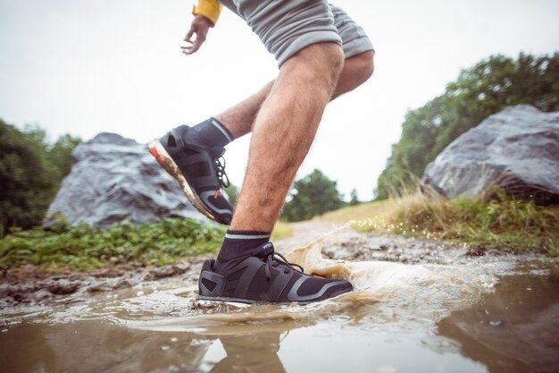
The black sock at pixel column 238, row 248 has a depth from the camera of 627 millimeters.
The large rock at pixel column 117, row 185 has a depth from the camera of 2657 millimeters.
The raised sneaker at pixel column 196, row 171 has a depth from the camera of 905 millimeters.
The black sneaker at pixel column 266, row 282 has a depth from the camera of 618 millimeters.
